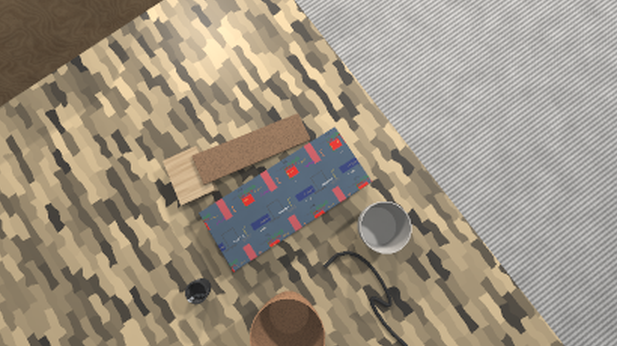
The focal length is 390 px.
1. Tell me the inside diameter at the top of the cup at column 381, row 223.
6 cm
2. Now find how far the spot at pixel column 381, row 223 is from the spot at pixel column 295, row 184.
14 cm
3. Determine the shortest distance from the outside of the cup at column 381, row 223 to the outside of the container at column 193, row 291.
21 cm
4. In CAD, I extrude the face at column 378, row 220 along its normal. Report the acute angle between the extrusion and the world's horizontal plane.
90°
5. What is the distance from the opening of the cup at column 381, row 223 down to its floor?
5 cm
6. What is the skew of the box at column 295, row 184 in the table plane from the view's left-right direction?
33°
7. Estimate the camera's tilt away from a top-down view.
6°
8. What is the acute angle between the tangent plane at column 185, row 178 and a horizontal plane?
0°
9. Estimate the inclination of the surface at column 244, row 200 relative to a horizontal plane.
0°
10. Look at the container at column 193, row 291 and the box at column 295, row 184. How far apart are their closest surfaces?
4 cm
